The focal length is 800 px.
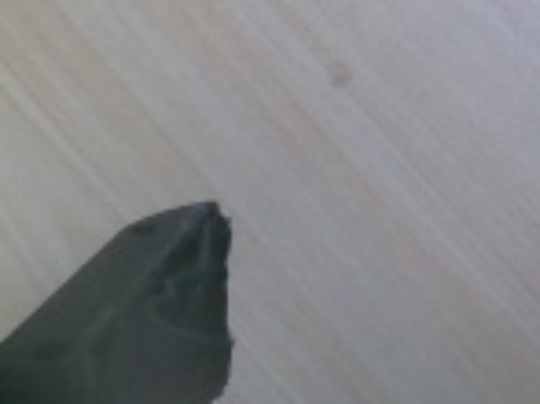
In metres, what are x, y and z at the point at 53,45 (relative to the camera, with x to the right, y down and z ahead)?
(-0.057, -0.042, 0.233)

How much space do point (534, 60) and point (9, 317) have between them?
0.499 ft

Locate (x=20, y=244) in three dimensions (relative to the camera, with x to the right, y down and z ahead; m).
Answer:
(-0.064, 0.011, 0.231)

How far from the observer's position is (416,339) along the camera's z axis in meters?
0.186

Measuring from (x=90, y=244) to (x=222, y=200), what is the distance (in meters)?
0.039

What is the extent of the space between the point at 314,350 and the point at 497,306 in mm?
46

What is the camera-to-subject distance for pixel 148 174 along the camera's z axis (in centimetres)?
21.8

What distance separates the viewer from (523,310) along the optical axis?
0.579 feet

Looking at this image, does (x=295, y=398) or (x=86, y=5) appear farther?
(x=86, y=5)

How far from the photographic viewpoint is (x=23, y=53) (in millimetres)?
237

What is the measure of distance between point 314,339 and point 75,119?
8.9cm

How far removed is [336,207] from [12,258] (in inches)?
3.59

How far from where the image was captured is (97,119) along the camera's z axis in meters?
0.225

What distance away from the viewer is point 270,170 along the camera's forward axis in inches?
8.03

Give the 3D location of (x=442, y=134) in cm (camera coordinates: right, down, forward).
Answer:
(4.1, -1.6, 18.7)

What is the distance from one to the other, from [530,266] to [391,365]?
4.1cm

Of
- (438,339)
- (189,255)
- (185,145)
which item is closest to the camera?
(189,255)

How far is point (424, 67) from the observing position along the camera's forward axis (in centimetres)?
19.0

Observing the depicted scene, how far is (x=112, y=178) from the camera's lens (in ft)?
0.728

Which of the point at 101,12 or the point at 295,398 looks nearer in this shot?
the point at 295,398

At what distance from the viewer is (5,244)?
23.3 centimetres

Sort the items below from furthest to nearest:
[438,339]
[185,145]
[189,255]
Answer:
1. [185,145]
2. [438,339]
3. [189,255]
